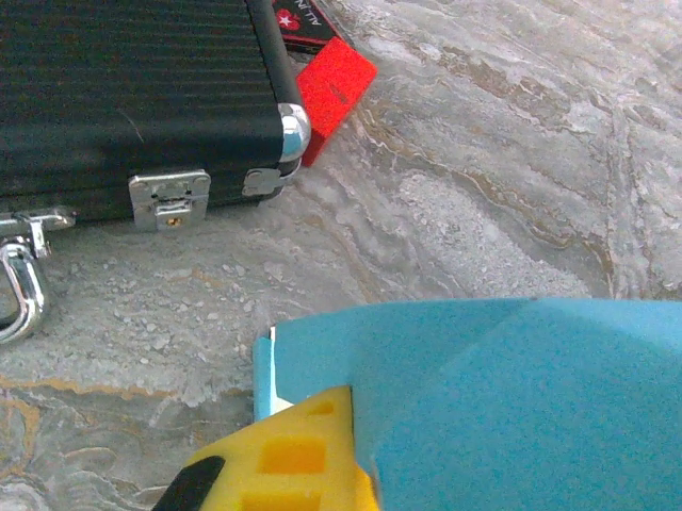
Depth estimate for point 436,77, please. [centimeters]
Maybe 28.4 cm.

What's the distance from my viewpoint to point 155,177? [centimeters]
13.8 cm, roughly.

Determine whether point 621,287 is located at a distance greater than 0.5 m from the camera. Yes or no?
no

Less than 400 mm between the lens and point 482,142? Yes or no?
yes

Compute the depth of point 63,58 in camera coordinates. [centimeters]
Its depth is about 12.6 cm.

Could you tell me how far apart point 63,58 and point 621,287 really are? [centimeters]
~32.8 cm

